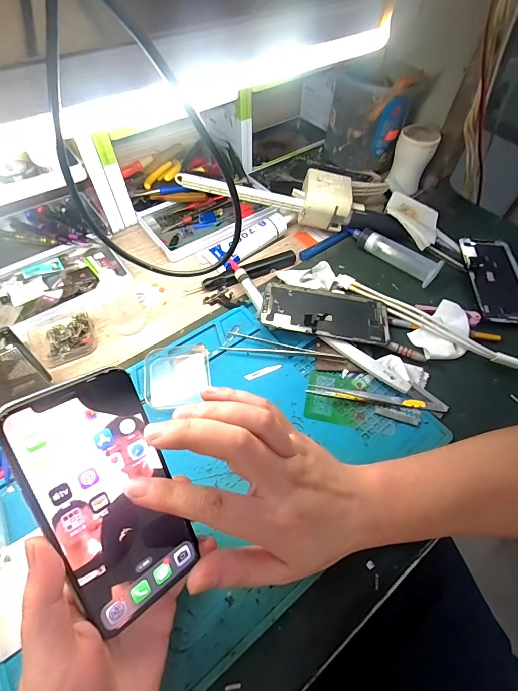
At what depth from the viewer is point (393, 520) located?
23.6cm

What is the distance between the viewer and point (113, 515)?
0.649 ft

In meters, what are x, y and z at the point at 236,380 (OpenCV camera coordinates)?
(-0.023, 0.035, 0.351)

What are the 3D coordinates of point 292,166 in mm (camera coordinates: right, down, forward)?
(55, -289, 559)

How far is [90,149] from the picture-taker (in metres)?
0.387

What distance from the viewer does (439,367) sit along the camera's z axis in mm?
363

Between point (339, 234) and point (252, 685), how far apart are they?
0.463 meters

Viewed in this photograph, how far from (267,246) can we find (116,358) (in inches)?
9.49

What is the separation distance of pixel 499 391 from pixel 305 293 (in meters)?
0.223

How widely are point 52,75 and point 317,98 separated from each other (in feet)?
1.834

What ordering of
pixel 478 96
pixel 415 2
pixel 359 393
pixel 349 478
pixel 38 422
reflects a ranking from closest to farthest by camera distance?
pixel 38 422 < pixel 349 478 < pixel 359 393 < pixel 478 96 < pixel 415 2

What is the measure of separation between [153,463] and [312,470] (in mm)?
101

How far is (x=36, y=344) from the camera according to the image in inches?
14.65

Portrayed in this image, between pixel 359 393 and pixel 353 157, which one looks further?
pixel 353 157

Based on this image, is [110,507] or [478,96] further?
[478,96]

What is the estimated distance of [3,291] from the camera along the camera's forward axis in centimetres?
40.9

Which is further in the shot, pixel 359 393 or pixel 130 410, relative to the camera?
pixel 359 393

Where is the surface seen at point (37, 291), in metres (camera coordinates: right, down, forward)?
(-0.263, -0.064, 0.410)

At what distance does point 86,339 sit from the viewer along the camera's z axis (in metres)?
0.374

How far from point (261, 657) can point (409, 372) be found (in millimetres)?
267

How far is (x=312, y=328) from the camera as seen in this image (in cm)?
36.3

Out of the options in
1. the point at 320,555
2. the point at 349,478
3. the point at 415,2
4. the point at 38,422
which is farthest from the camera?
the point at 415,2

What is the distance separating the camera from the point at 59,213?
47.7 cm
